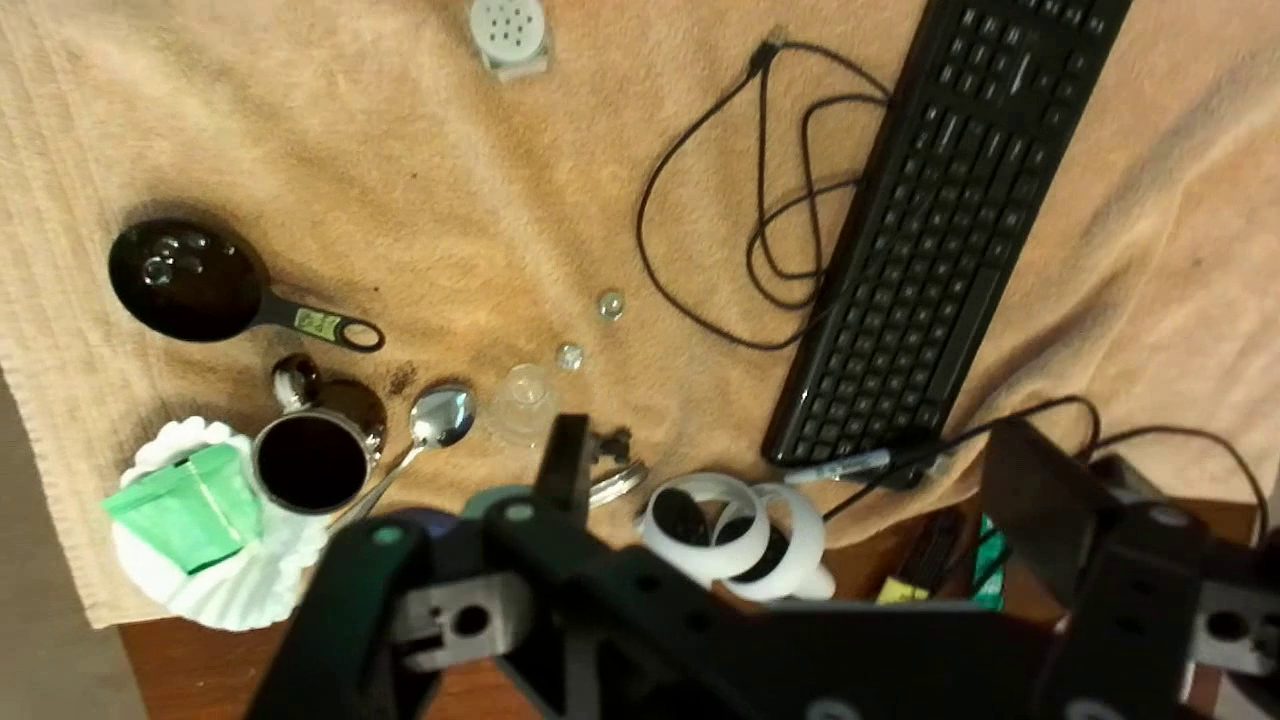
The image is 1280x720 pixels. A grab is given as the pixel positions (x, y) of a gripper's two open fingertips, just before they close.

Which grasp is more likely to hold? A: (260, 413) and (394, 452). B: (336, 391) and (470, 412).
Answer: A

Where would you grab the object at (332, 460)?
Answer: [[258, 416], [395, 448]]

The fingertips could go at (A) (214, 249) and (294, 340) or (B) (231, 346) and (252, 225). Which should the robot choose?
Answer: B

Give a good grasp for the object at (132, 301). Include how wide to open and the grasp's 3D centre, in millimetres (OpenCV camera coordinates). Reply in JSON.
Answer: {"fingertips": [[222, 345], [262, 236]], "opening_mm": 85, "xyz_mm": [-280, -49, 509]}

